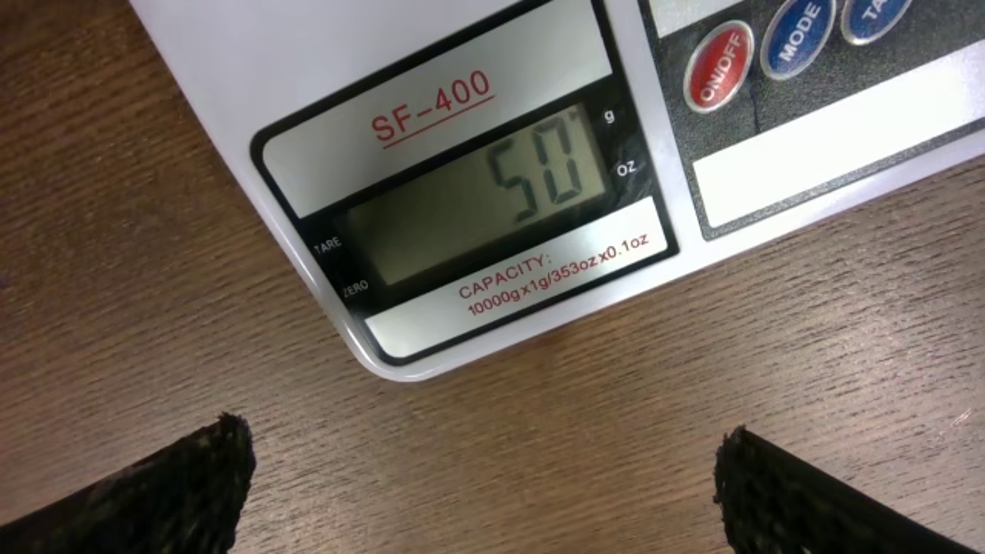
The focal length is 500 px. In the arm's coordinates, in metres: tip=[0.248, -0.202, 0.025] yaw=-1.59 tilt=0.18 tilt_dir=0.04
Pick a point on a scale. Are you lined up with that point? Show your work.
Scale: pixel (504, 159)
Spot straight below the gripper: (491, 371)
Offset right in the image ≈ 0.002 m
Offset up in the image ≈ 0.054 m
Image right, in the arm's axes = (cos(yaw), sin(yaw)) = (cos(-1.59), sin(-1.59)) = (-0.019, -1.000)
Image up, in the arm's axes = (-sin(yaw), cos(yaw)) = (1.000, -0.019)
Move = offset right × image right + offset up × image up = 0.002 × (-0.019, -1.000) + 0.054 × (1.000, -0.019) = (0.054, -0.003) m
New position = tip + move = (0.248, -0.202) + (0.054, -0.003) = (0.302, -0.205) m
Distance to move = √(0.054² + (-0.003)²) = 0.054 m
Lined up (within 0.02 m)? 0.054 ≥ 0.02, so no
